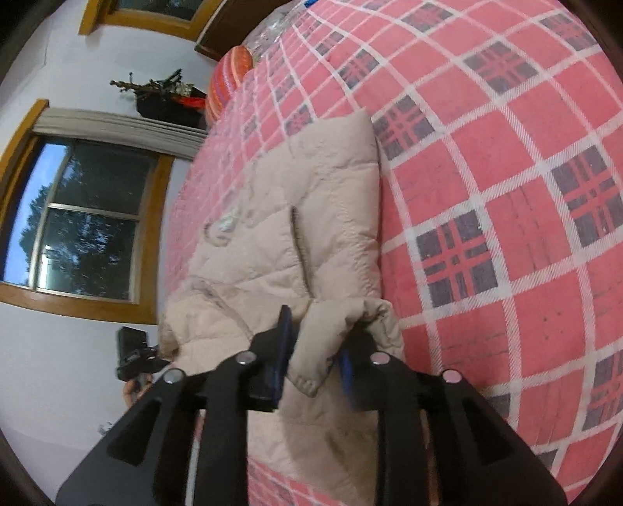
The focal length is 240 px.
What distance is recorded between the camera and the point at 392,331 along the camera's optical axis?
0.378 ft

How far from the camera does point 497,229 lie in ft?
0.306

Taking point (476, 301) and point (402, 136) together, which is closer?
point (476, 301)

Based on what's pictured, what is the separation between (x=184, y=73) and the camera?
1921mm

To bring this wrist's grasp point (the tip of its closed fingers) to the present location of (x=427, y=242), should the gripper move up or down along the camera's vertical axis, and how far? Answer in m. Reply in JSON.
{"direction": "up", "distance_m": 0.044}

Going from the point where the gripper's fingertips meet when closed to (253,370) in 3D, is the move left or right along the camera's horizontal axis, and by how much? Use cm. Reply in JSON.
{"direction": "left", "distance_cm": 2.2}

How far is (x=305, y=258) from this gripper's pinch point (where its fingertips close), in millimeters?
58

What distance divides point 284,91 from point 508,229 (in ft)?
1.001

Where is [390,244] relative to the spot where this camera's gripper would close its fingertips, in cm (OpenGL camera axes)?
(4.6, 4.3, -1.4)

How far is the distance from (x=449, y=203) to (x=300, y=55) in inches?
11.84

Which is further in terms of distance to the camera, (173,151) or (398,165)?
(173,151)

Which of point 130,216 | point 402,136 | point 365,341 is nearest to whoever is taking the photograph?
point 365,341

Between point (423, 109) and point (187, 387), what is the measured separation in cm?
19.1

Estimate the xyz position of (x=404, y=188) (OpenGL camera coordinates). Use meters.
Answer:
(0.056, 0.041, -0.137)

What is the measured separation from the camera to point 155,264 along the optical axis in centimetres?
158.8

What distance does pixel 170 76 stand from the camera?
1.569 metres

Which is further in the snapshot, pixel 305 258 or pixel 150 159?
pixel 150 159

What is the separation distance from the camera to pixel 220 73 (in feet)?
3.525

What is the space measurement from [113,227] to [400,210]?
219.7cm

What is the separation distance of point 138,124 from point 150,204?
2.665ft

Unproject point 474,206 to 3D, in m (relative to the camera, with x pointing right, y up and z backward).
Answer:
(0.084, 0.025, -0.103)

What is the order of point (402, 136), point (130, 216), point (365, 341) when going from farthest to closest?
point (130, 216), point (402, 136), point (365, 341)

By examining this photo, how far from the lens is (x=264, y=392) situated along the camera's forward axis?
0.217 ft

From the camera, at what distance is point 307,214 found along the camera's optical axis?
17.7 centimetres

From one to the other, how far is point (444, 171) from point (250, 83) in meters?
0.463

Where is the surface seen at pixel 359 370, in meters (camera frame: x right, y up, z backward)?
(0.016, -0.041, -0.076)

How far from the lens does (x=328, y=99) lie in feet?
0.643
